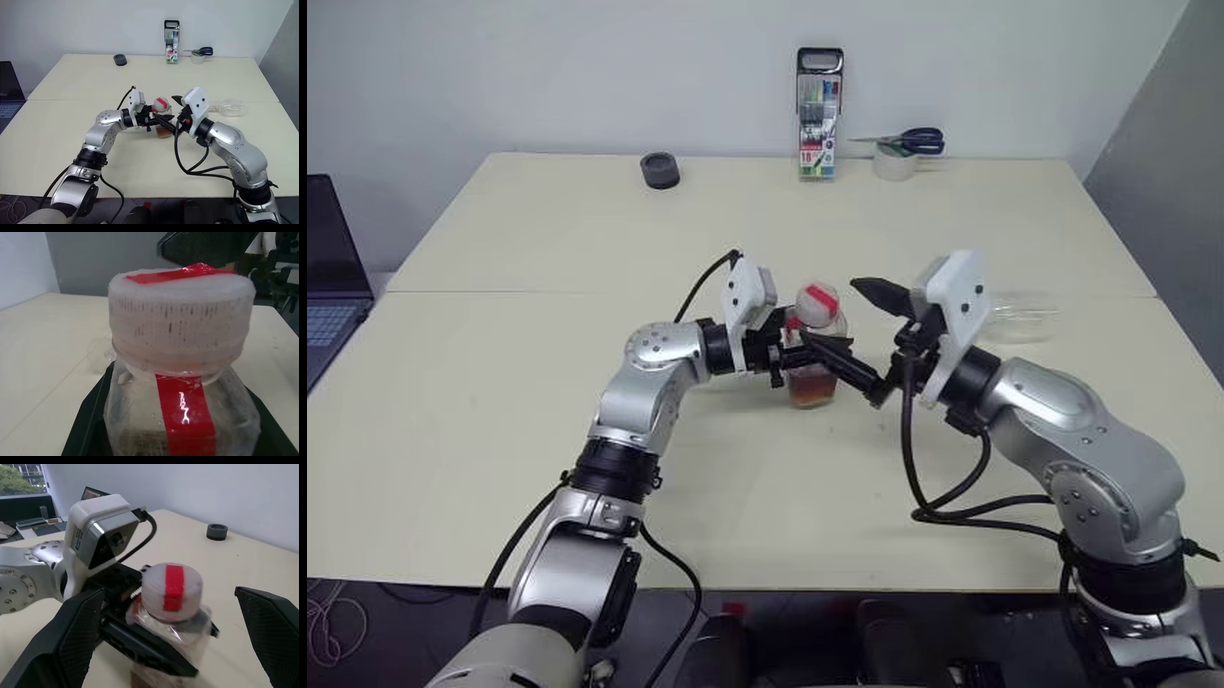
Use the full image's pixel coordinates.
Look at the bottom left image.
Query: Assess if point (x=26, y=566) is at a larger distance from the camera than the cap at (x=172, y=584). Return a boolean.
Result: True
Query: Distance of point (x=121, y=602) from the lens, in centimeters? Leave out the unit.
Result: 15.7
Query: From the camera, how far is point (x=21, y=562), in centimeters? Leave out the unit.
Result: 19.4
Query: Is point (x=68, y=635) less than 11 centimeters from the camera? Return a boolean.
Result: True
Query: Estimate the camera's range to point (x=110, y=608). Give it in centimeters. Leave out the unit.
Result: 15.4
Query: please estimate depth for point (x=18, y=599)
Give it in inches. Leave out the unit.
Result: 7.9
